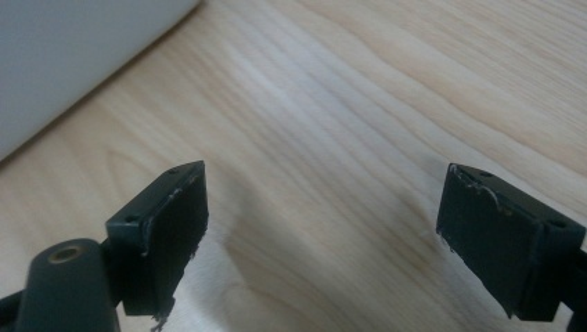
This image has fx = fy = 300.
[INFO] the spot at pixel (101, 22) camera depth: 11.5 cm
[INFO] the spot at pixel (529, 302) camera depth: 6.5 cm
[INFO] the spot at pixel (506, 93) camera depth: 12.2 cm
